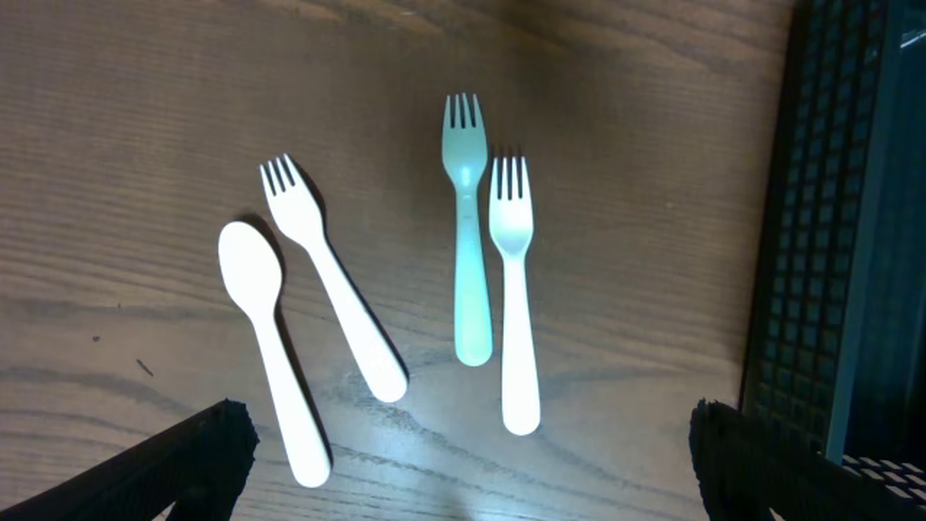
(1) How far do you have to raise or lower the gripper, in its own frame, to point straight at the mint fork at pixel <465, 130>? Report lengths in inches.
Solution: 0.8 up
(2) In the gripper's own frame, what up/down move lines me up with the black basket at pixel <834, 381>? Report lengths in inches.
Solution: 2.6 down
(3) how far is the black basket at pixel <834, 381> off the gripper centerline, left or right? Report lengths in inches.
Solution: 6.4 right
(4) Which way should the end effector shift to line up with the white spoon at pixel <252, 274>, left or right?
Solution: left
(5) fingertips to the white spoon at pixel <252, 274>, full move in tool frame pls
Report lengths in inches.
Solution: 4.9 left; 2.1 down; 6.7 forward
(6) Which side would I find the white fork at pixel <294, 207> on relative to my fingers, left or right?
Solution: left
